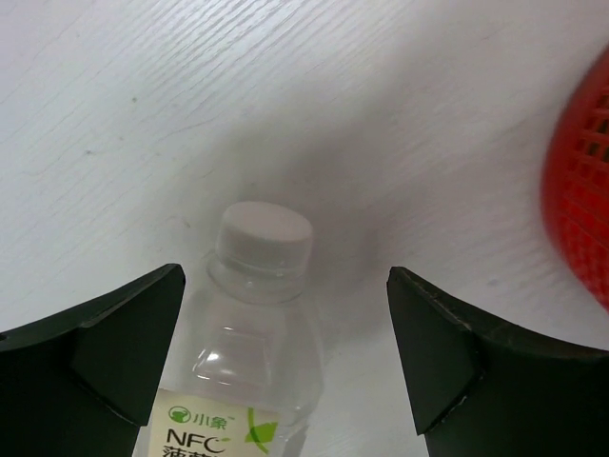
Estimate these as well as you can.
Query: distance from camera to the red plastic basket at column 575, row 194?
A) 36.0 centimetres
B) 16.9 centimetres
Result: B) 16.9 centimetres
